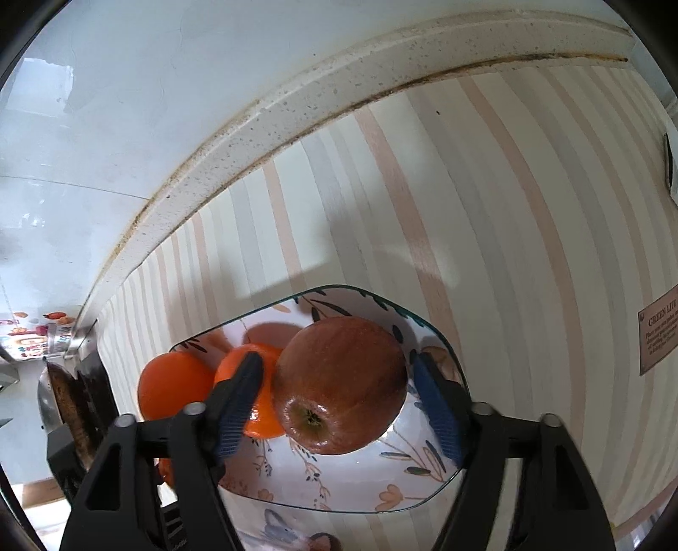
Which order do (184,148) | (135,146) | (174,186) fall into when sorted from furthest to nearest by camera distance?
(174,186) > (184,148) > (135,146)

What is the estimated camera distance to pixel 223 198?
0.647 ft

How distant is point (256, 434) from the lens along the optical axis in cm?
13.0

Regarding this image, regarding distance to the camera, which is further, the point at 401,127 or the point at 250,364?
the point at 401,127

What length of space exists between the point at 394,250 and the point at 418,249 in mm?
14

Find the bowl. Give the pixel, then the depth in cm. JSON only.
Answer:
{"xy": [423, 492], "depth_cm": 12.4}

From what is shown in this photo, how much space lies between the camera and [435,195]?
5.22 inches

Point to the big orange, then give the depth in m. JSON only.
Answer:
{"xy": [174, 390], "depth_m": 0.142}

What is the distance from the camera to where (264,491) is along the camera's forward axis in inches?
6.85

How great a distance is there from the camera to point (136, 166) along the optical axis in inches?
5.39

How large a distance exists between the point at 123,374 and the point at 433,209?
491mm

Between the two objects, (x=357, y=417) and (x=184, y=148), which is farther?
(x=184, y=148)

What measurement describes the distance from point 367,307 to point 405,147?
0.098 meters

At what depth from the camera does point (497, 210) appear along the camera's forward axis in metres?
0.119

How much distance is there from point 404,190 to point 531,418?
0.513ft

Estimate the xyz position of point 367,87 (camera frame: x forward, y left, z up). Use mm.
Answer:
(130, -20, 128)

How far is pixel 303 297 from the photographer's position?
0.493ft

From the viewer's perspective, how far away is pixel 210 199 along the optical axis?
20.2 cm

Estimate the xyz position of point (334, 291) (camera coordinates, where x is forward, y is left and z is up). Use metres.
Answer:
(0.141, 0.001, -0.002)

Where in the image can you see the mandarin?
(268, 413)

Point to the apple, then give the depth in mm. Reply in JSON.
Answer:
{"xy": [339, 385], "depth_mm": 92}
